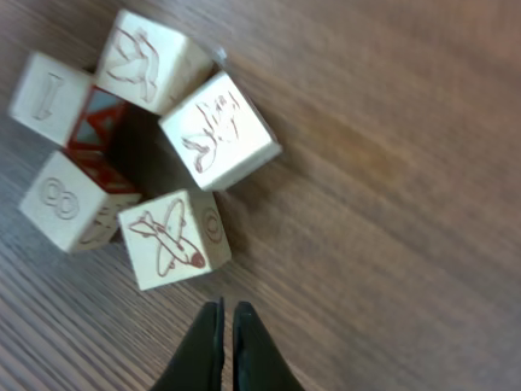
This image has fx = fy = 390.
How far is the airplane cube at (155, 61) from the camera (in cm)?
14.0
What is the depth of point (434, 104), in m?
0.14
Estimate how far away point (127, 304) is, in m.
0.18
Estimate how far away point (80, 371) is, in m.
0.18
